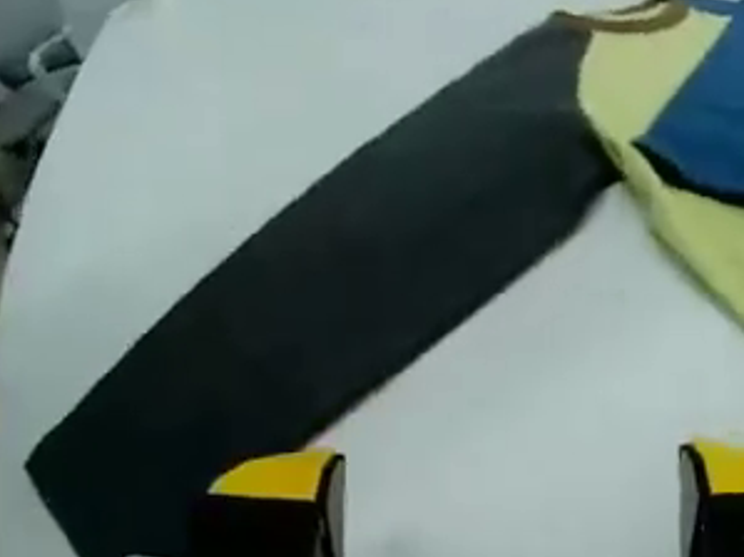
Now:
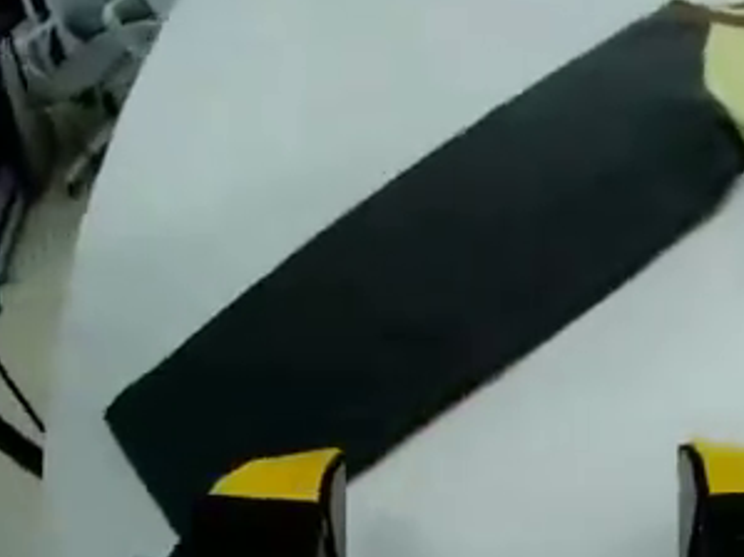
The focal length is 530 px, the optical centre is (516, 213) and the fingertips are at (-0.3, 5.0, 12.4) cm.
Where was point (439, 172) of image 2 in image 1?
[310, 211]
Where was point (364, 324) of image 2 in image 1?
[241, 363]
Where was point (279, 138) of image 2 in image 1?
[189, 175]
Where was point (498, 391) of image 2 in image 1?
[357, 422]
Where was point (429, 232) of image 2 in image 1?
[299, 270]
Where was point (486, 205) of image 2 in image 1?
[352, 240]
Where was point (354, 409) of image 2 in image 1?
[233, 445]
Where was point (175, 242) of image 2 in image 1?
[82, 293]
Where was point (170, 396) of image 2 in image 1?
[83, 445]
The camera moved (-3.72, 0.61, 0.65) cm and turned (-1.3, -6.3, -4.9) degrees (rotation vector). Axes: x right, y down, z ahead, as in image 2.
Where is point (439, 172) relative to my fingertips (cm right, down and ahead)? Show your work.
Same point in image 1: (310, 211)
Lens distortion: too large to triangulate
Depth ~ 25.7 cm
Right of the camera = (x - centre x) * depth / focal length = (439 - 516) * 25.7 / 530 = -3.7 cm
Down from the camera = (y - centre y) * depth / focal length = (172 - 213) * 25.7 / 530 = -2.0 cm
Offset = (right, down, depth) - fingertips = (-3.7, -2.0, 25.7) - (-0.3, 5.0, 12.4) = (-3.4, -7.0, 13.3) cm
If I closed now, would that point be between the fingertips? no
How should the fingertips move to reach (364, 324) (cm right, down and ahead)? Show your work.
Same point in image 1: (241, 363)
Lens distortion: too large to triangulate
Depth ~ 19.0 cm
Right of the camera ~ -5.7 cm
Down from the camera ~ 4.2 cm
Offset = (right, down, depth) - fingertips = (-5.7, 4.2, 19.0) - (-0.3, 5.0, 12.4) = (-5.4, -0.8, 6.6) cm
If I closed now, would that point be between the fingertips? no
